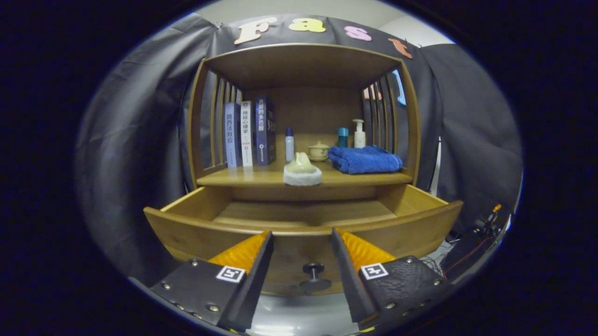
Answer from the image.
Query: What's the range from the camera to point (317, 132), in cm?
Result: 63.6 centimeters
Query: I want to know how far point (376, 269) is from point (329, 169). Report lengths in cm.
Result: 38.2 centimeters
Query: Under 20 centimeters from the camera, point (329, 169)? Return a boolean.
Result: false
